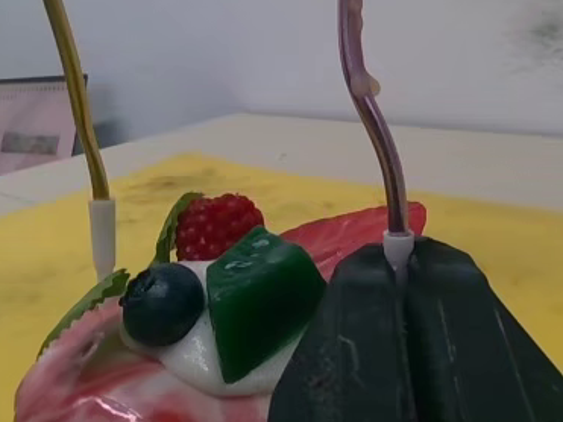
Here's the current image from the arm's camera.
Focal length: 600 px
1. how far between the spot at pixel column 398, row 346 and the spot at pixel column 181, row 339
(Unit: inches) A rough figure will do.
~2 inches
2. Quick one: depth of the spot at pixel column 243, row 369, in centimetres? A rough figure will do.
Estimated at 11 centimetres.
